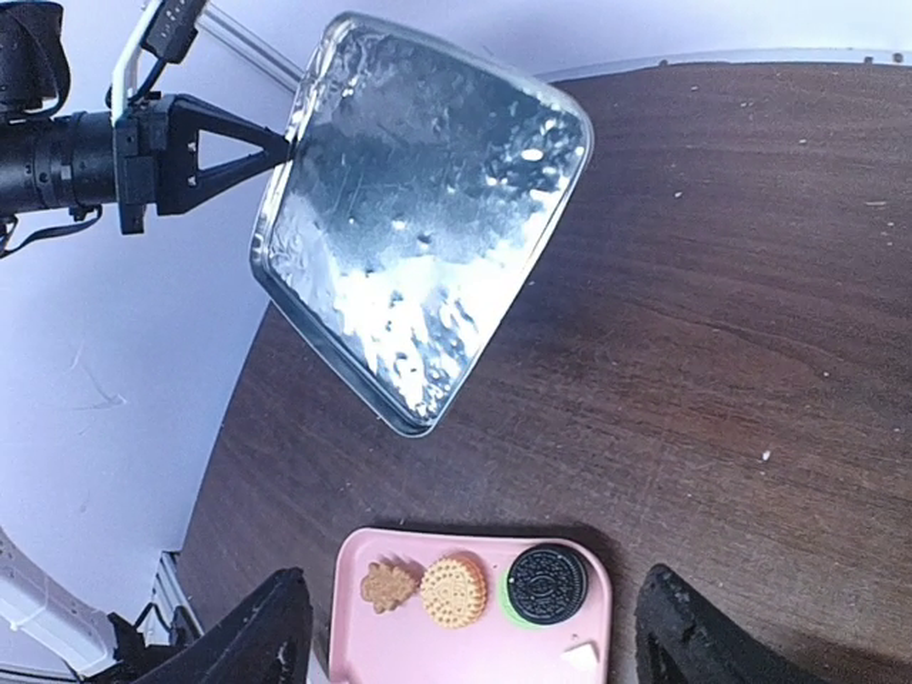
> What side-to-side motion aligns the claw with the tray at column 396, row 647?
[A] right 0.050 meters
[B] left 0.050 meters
B
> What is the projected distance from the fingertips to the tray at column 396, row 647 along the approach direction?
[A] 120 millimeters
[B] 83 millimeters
A
